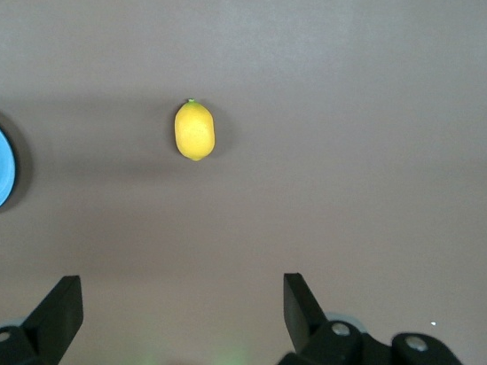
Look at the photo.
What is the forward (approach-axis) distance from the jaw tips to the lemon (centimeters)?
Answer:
~34.3 cm
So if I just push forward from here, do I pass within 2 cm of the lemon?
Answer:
no
